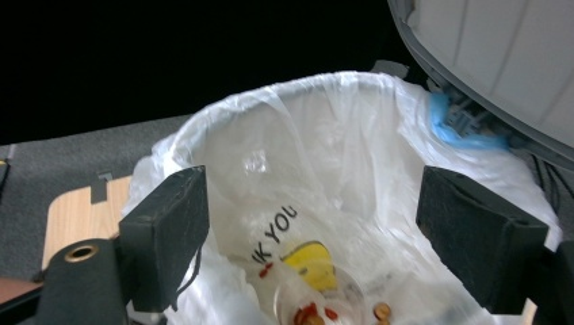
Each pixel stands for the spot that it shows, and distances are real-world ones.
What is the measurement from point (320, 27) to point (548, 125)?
3.156 feet

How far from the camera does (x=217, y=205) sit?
242 mm

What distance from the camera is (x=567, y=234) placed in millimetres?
1130

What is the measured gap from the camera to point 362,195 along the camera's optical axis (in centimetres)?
31.4

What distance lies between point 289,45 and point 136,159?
796 mm

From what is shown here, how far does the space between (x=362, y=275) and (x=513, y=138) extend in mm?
172

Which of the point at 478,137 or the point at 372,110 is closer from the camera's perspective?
the point at 478,137

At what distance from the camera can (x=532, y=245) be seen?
0.203 ft

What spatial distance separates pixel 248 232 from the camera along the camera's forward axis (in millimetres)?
252

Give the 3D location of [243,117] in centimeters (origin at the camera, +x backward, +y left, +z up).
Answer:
(-21.7, 3.2, 3.3)

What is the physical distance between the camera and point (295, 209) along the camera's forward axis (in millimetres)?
266

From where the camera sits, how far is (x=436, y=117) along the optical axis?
21.2 centimetres

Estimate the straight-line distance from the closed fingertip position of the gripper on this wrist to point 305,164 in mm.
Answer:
169

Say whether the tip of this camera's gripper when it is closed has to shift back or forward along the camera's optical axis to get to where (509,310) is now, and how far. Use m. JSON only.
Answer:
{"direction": "back", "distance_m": 0.046}

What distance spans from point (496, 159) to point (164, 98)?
1285mm

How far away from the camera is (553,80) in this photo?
5.85 inches

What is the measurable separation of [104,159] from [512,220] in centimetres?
145.1

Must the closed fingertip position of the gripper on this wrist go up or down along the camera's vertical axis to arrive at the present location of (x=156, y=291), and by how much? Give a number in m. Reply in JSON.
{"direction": "down", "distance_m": 0.023}

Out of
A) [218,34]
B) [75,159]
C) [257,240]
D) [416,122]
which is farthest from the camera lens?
[75,159]

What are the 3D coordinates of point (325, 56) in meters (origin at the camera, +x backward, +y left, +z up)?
(-1.097, -0.146, 0.396)

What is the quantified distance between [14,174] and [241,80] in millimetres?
1002

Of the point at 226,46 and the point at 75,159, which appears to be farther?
the point at 75,159

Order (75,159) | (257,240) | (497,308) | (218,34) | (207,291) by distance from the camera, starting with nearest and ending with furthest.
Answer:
(497,308) → (207,291) → (257,240) → (218,34) → (75,159)

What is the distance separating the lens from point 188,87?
1221 mm

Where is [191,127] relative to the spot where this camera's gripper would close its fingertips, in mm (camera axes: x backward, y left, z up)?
(-80, 71, 29)

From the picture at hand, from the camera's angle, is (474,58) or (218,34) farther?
(218,34)

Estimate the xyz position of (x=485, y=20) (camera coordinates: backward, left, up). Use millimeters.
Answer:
(-165, -112, 80)
